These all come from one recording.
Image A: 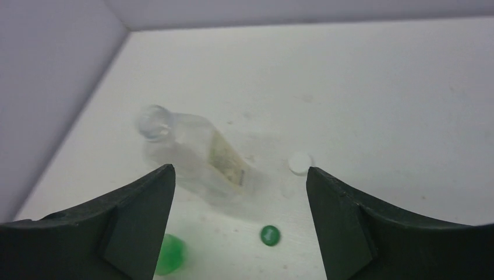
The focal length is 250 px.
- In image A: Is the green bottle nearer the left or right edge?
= left
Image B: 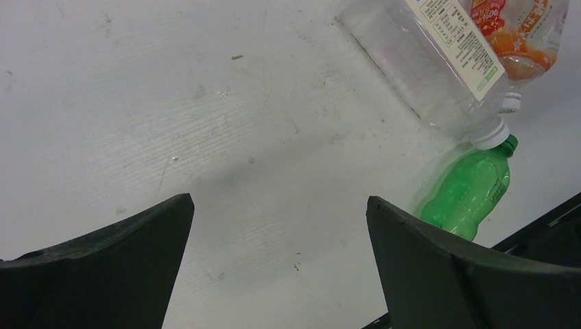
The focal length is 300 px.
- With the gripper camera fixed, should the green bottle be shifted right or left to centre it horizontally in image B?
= left
